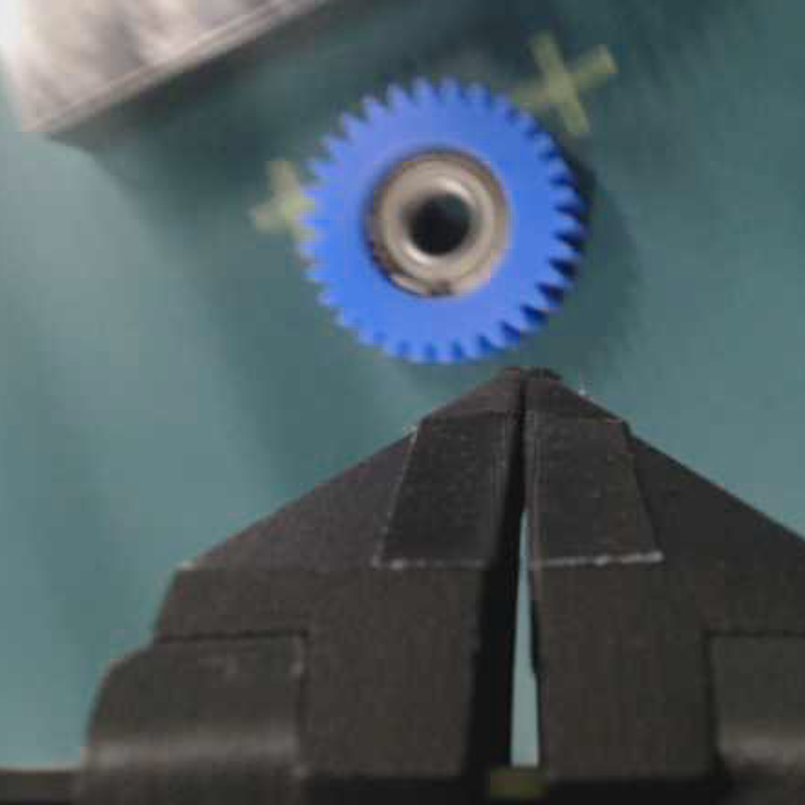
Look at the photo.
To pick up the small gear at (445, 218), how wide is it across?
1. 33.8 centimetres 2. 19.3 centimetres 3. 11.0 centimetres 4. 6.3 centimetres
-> 4.
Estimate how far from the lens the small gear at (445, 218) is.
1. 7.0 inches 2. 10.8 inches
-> 2.
